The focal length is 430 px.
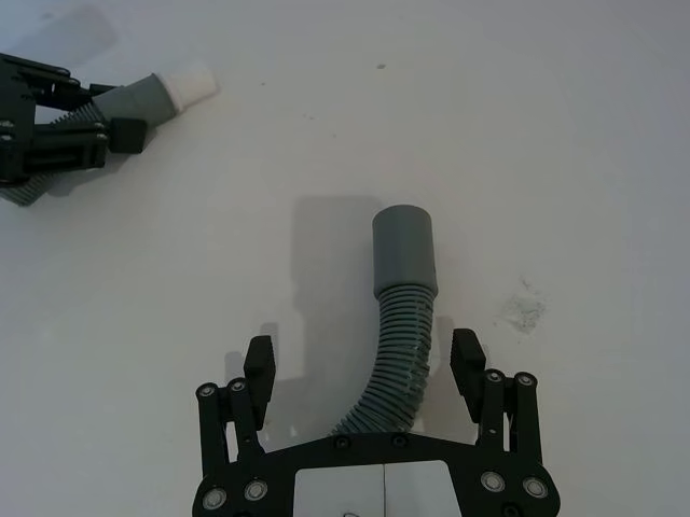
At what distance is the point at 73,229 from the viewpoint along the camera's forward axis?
0.748 feet

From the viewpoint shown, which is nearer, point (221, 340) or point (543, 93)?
point (221, 340)

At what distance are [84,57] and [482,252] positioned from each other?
0.931 feet

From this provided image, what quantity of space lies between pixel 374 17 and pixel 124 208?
0.199 m

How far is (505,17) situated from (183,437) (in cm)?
30.9

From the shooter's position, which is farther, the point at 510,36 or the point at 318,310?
the point at 510,36

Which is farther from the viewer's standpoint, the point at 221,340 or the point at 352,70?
the point at 352,70

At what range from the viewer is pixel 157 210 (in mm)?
232

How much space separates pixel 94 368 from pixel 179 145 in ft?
0.429

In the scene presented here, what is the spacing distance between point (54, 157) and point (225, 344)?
0.125 m

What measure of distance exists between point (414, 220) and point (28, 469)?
0.199m

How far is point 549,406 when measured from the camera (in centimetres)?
18.5

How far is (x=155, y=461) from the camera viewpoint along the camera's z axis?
7.10 inches

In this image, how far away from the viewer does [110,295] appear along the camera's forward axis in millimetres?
212

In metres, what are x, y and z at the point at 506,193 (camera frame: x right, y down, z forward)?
(0.087, -0.036, 0.231)

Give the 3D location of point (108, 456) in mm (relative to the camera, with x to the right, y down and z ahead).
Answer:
(-103, 86, 182)

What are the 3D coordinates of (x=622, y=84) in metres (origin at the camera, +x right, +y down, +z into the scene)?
(0.167, -0.106, 0.255)

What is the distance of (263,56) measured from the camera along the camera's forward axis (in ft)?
0.892

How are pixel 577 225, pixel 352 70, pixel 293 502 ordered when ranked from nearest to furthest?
pixel 293 502 → pixel 577 225 → pixel 352 70

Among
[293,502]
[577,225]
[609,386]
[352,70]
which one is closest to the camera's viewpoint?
[293,502]

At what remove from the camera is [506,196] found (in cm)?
23.0

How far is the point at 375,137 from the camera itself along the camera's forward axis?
247mm

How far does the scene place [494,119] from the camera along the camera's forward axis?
0.815 ft
